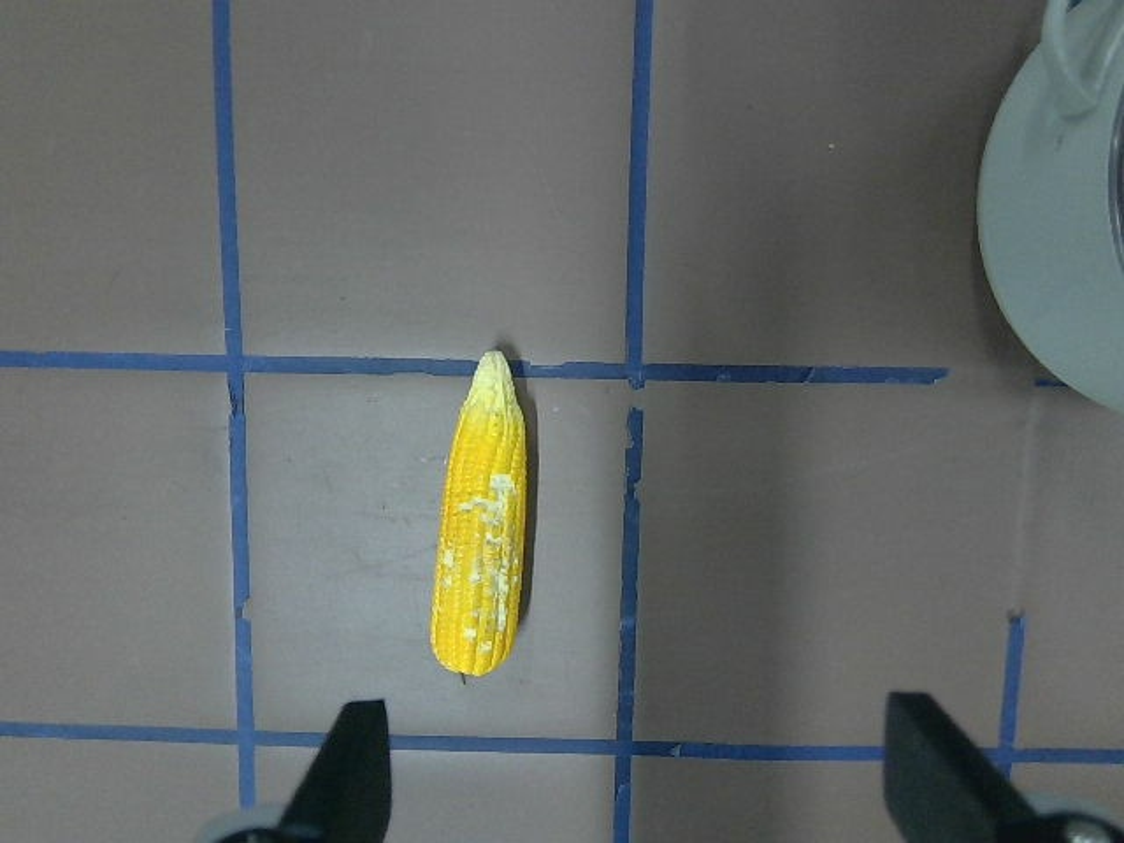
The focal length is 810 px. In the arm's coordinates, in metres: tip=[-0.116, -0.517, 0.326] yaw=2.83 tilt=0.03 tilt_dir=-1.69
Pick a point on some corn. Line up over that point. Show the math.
Corn: at (478, 578)
Spot straight below the gripper: (594, 473)
Error right in the picture ~ -0.067 m
Error up in the picture ~ -0.051 m
Picture right, in the arm's axes = (cos(yaw), sin(yaw)) = (cos(2.83), sin(2.83)) = (-0.952, 0.307)
Picture up, in the arm's axes = (-sin(yaw), cos(yaw)) = (-0.307, -0.952)
Move = error right * picture right + error up * picture up = -0.067 * (-0.952, 0.307) + (-0.051) * (-0.307, -0.952) = (0.079, 0.028) m
New position = tip + move = (-0.116, -0.517) + (0.079, 0.028) = (-0.037, -0.489) m
Distance to move = sqrt(0.079**2 + 0.028**2) = 0.084 m
Lined up before the move (within 0.02 m)? 0.084 >= 0.02, so no
